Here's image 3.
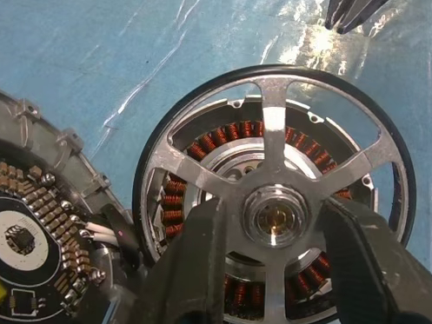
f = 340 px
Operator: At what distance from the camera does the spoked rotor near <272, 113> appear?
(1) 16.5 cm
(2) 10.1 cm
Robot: (2) 10.1 cm
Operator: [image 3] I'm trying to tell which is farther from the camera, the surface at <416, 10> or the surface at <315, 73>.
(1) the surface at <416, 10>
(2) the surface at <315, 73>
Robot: (1) the surface at <416, 10>
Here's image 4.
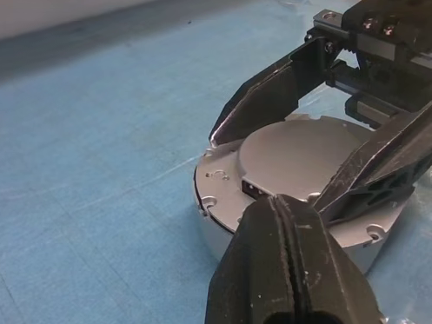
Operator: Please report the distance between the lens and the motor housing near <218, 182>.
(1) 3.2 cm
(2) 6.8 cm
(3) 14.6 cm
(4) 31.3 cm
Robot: (3) 14.6 cm
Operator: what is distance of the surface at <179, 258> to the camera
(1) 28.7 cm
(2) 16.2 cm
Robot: (2) 16.2 cm
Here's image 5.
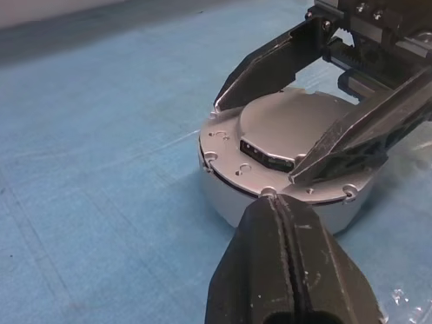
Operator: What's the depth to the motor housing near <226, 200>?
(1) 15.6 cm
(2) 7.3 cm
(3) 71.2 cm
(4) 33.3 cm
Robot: (1) 15.6 cm
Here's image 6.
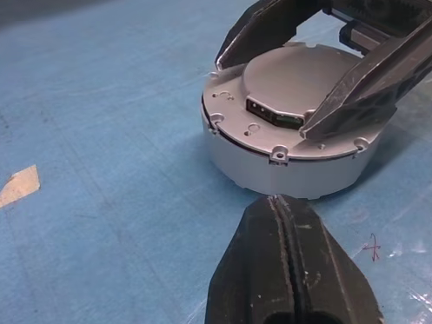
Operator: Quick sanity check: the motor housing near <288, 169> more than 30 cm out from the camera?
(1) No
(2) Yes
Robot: (1) No
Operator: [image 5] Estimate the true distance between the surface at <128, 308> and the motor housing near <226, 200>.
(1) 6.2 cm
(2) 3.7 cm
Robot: (1) 6.2 cm
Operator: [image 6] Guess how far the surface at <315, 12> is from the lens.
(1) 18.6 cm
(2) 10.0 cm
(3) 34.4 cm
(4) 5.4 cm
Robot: (1) 18.6 cm
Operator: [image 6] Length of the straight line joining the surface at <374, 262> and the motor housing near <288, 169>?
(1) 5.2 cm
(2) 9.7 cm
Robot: (1) 5.2 cm
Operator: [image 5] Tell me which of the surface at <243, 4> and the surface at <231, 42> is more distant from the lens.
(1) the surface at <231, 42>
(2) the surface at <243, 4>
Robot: (2) the surface at <243, 4>
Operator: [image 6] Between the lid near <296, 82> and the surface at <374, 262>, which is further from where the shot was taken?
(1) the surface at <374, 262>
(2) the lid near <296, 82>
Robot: (2) the lid near <296, 82>
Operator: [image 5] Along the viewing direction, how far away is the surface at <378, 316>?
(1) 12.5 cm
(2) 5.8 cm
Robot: (2) 5.8 cm
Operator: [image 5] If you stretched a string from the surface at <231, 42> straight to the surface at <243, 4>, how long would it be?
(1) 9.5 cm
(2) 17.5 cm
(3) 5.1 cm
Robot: (2) 17.5 cm
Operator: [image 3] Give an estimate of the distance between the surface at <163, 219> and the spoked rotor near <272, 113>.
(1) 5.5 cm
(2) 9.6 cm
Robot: (1) 5.5 cm
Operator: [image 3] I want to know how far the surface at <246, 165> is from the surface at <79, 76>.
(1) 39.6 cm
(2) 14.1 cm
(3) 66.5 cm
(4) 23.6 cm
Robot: (2) 14.1 cm
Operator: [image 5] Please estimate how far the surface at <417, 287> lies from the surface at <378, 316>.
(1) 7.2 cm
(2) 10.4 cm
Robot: (2) 10.4 cm
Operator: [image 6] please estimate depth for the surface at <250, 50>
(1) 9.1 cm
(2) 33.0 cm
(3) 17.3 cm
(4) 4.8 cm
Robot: (3) 17.3 cm
